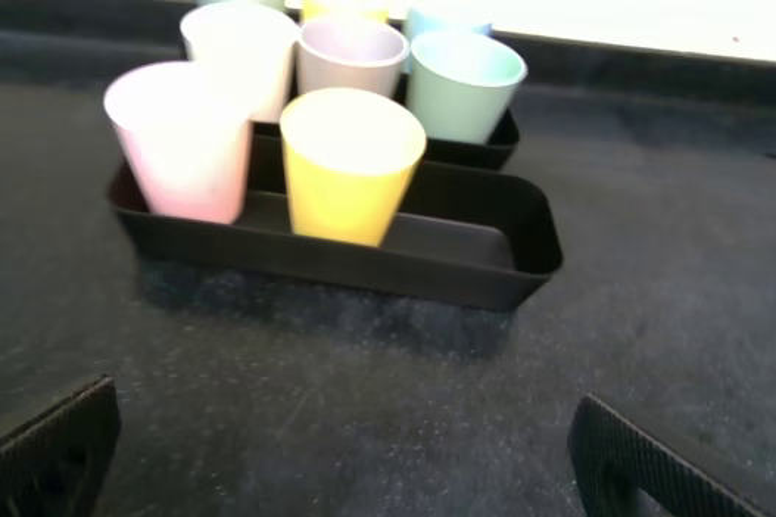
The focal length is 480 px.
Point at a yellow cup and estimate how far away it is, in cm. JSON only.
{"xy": [351, 133], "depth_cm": 29.0}
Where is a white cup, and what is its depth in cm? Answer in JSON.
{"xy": [239, 34], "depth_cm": 35.6}
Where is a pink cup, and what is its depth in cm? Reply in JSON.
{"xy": [206, 139], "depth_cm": 25.4}
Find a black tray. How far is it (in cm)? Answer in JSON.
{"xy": [488, 212], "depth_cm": 34.3}
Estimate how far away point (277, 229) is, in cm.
32.8
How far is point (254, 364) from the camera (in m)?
0.254
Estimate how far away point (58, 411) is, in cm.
7.9
